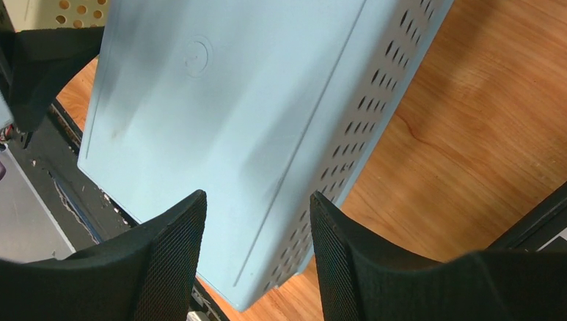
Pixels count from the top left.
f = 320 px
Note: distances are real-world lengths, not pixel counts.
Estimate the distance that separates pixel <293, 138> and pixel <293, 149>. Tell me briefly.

Straight-line distance, pixel <293, 138> to pixel <293, 149>: 0.6cm.

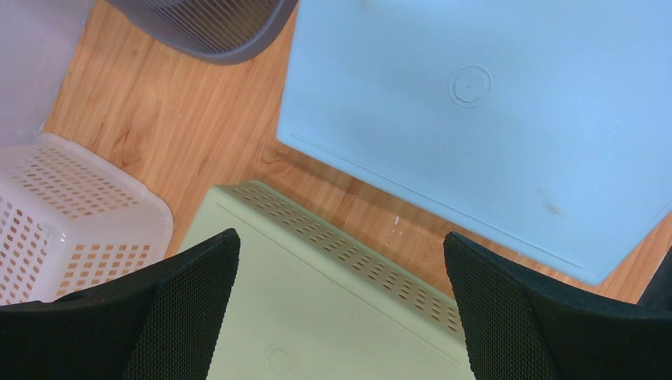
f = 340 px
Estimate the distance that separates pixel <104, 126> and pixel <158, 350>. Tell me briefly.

Straight-line distance, pixel <104, 126> to pixel <158, 350>: 46.6cm.

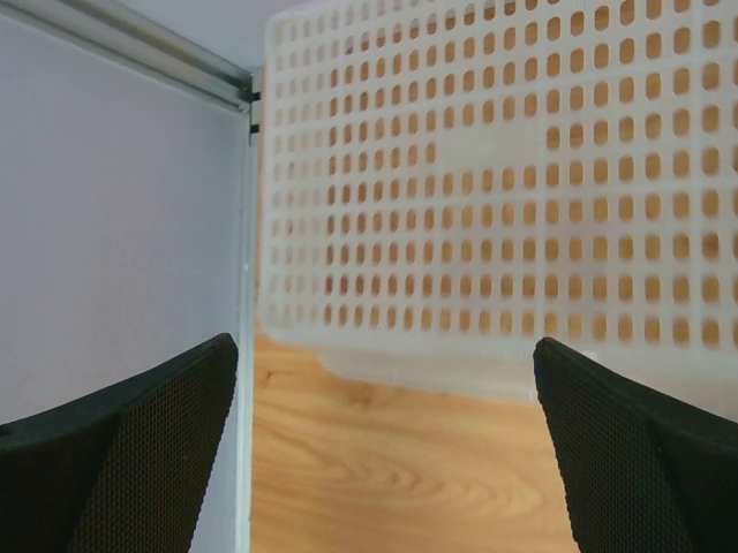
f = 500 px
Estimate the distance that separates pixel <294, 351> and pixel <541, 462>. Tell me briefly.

Straight-line distance, pixel <294, 351> to pixel <541, 462>: 20.3cm.

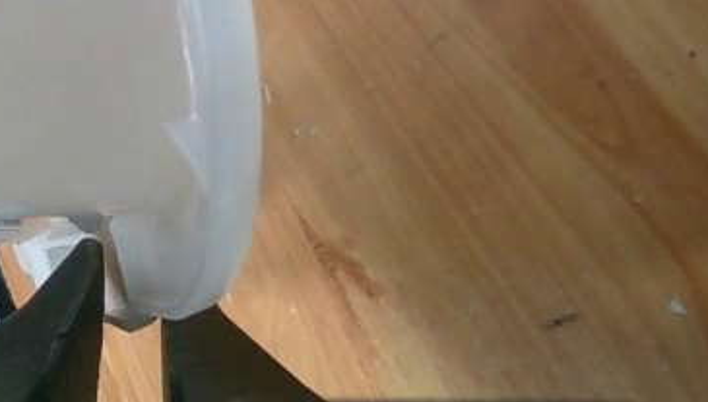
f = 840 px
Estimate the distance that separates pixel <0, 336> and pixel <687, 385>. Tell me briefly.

Straight-line distance, pixel <0, 336> to pixel <687, 385>: 8.5cm.

